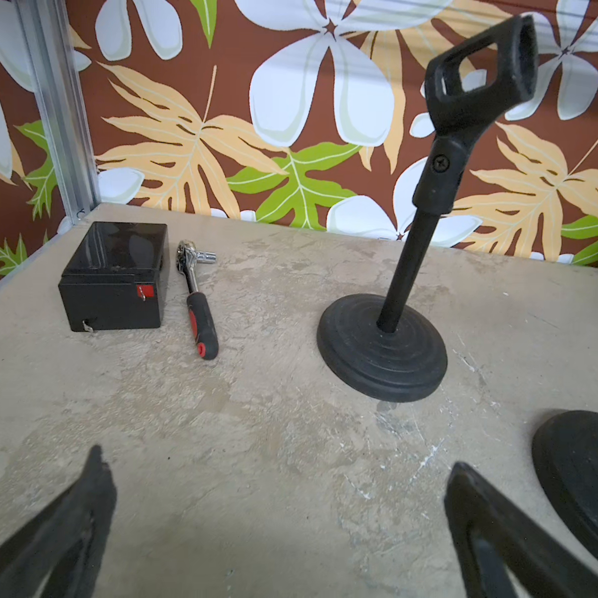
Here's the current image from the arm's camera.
**Estimate the left/right move needed to align the gripper with the black battery-like box at (115, 280). Give it in meters. Use a full sentence.**
Taken left-right from the claw, the black battery-like box at (115, 280) is located 0.132 metres to the left.

**Do you know how far the fingertips are from the ratchet wrench at (197, 305)? Give it in meters. Use a full sentence.**
The straight-line distance between the gripper tips and the ratchet wrench at (197, 305) is 0.215 metres.

**Quick one: depth of the black battery-like box at (115, 280)? Give it in meters. Use a full sentence.**
The depth of the black battery-like box at (115, 280) is 0.261 metres.

